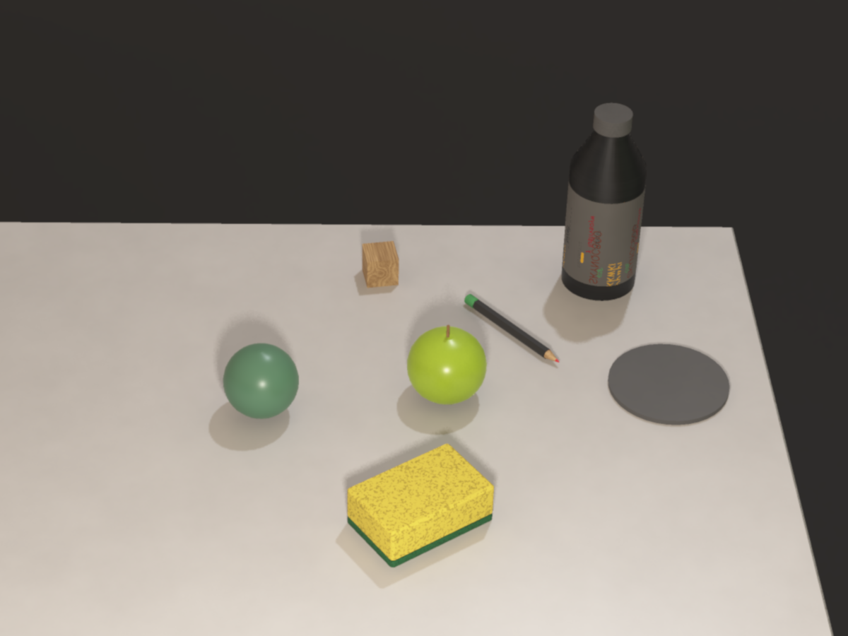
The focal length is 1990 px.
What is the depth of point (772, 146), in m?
3.15
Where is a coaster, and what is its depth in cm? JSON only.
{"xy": [668, 384], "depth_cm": 153.9}
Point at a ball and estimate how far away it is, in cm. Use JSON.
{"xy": [261, 381], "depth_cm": 146.5}
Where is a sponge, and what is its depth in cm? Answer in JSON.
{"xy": [420, 504], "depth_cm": 138.3}
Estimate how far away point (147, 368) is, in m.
1.55
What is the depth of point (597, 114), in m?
1.55
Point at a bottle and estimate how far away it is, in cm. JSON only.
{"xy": [604, 209], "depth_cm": 157.3}
